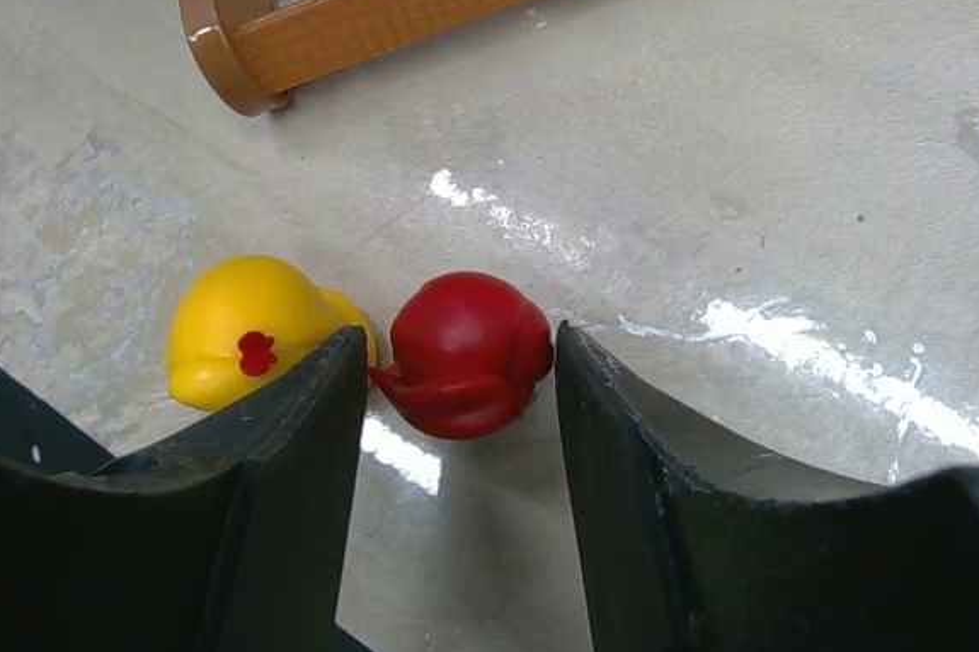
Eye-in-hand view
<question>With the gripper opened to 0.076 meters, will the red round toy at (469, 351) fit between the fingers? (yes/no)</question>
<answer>Yes.</answer>
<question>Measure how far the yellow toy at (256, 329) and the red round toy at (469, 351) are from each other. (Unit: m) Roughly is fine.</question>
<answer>About 0.05 meters.</answer>
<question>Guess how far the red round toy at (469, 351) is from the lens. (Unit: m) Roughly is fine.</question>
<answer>About 0.13 meters.</answer>
